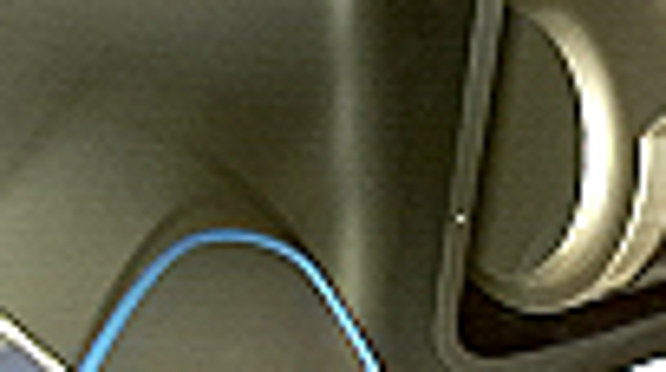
How far back from the lens is point 545,172? (Unit: cm) Just the number. 18.4
Quick one: point 225,290 or point 610,48, which is farther out from the camera? point 225,290
Say whether point 290,277 is located less than 36 cm from the camera that shot this. (yes/no) Yes
Does point 22,62 lie beyond 33 cm of the camera? (yes/no) No
What's the range from the camera to point 362,277? (Unit: cm) Just the number. 23.7
From this vantage point, how far off is point 55,3? (Unit: cm) Just the number. 18.0
Let me check the distance from point 610,48 to point 290,277. (Unit: cm) Just the number. 13.8
